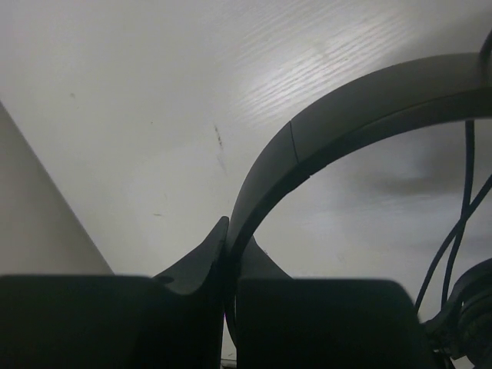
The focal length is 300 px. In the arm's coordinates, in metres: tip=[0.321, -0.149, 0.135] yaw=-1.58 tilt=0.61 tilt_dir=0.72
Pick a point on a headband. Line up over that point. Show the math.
Headband: pixel (346, 115)
Where the gripper would land: (303, 150)
Error right in the picture ~ 0.051 m
Error up in the picture ~ 0.063 m
Picture right, in the arm's axes = (cos(yaw), sin(yaw)) = (cos(-1.58), sin(-1.58)) = (-0.009, -1.000)
Picture up, in the arm's axes = (-sin(yaw), cos(yaw)) = (1.000, -0.009)
Move = error right * picture right + error up * picture up = 0.051 * (-0.009, -1.000) + 0.063 * (1.000, -0.009) = (0.063, -0.052) m
New position = tip + move = (0.321, -0.149) + (0.063, -0.052) = (0.384, -0.201) m
Length of the move = sqrt(0.063**2 + (-0.052)**2) = 0.082 m
Lined up before the move (within 0.02 m)? 0.082 >= 0.02, so no
